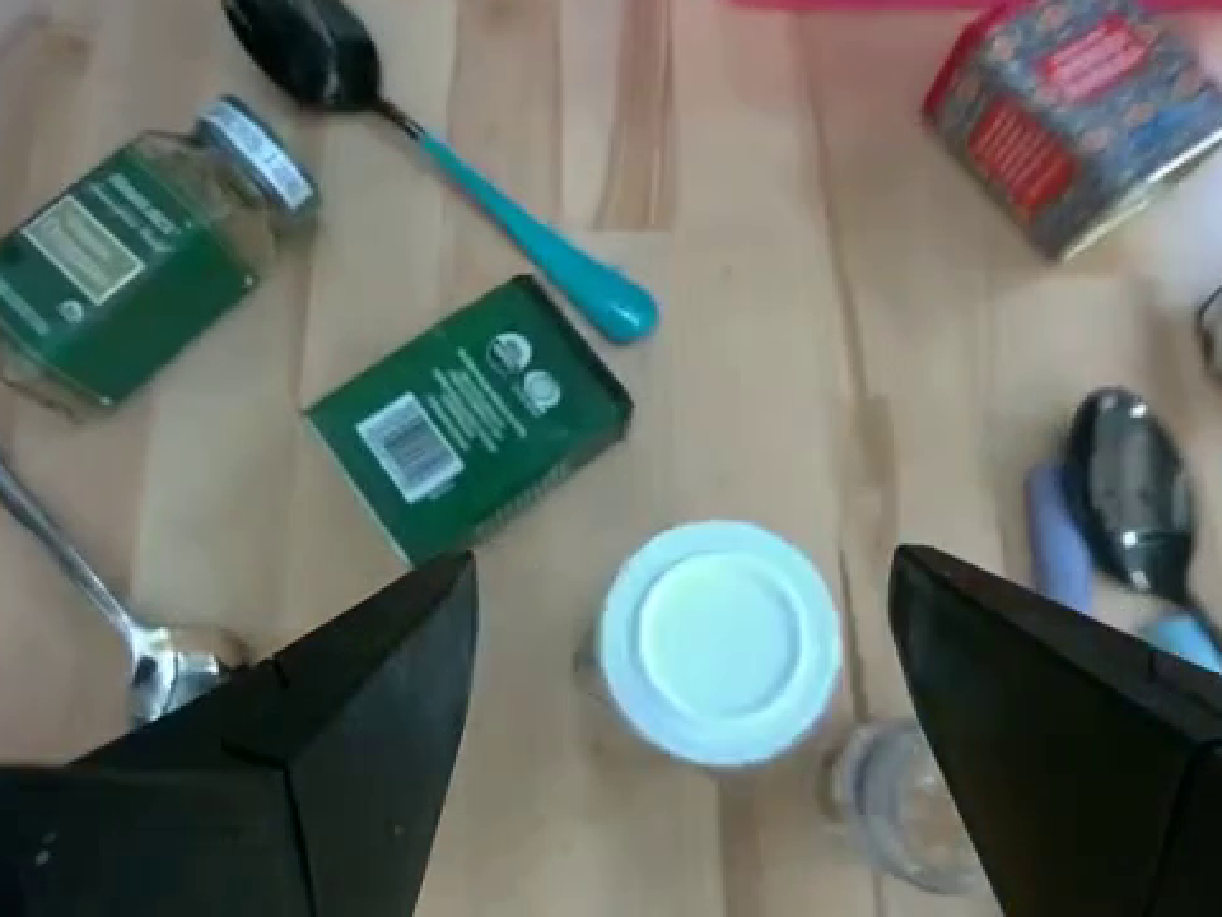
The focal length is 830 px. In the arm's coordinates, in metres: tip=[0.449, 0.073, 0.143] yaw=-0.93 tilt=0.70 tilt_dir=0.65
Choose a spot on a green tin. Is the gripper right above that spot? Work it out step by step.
Green tin: at (472, 416)
Going straight down, the gripper lands at: (685, 639)
Gap right in the picture ≈ -0.056 m
Gap up in the picture ≈ 0.073 m
Picture right, in the arm's axes = (cos(yaw), sin(yaw)) = (cos(-0.93), sin(-0.93)) = (0.598, -0.802)
Picture up, in the arm's axes = (-sin(yaw), cos(yaw)) = (0.802, 0.598)
Move = gap right × picture right + gap up × picture up = -0.056 × (0.598, -0.802) + 0.073 × (0.802, 0.598) = (0.025, 0.089) m
Target = tip + move = (0.449, 0.073) + (0.025, 0.089) = (0.474, 0.162) m
Distance to move = √(0.025² + 0.089²) = 0.092 m
Lined up (within 0.02 m)? 0.092 ≥ 0.02, so no
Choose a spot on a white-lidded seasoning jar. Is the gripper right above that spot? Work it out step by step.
White-lidded seasoning jar: at (721, 635)
Going straight down, the gripper lands at: (685, 639)
Gap right in the picture ≈ 0.007 m
Gap up in the picture ≈ 0.001 m
Picture right, in the arm's axes = (cos(yaw), sin(yaw)) = (cos(-0.93), sin(-0.93)) = (0.598, -0.802)
Picture up, in the arm's axes = (-sin(yaw), cos(yaw)) = (0.802, 0.598)
Move = gap right × picture right + gap up × picture up = 0.007 × (0.598, -0.802) + 0.001 × (0.802, 0.598) = (0.005, -0.005) m
Target = tip + move = (0.449, 0.073) + (0.005, -0.005) = (0.454, 0.068) m
Distance to move = √(0.005² + (-0.005)²) = 0.007 m
Lined up (within 0.02 m)? 0.007 < 0.02, so yes
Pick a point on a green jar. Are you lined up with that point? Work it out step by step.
Green jar: at (136, 243)
Going straight down, the gripper lands at: (685, 639)
Gap right in the picture ≈ -0.154 m
Gap up in the picture ≈ 0.120 m
Picture right, in the arm's axes = (cos(yaw), sin(yaw)) = (cos(-0.93), sin(-0.93)) = (0.598, -0.802)
Picture up, in the arm's axes = (-sin(yaw), cos(yaw)) = (0.802, 0.598)
Move = gap right × picture right + gap up × picture up = -0.154 × (0.598, -0.802) + 0.120 × (0.802, 0.598) = (0.004, 0.195) m
Target = tip + move = (0.449, 0.073) + (0.004, 0.195) = (0.453, 0.268) m
Distance to move = √(0.004² + 0.195²) = 0.195 m
Lined up (within 0.02 m)? 0.195 ≥ 0.02, so no
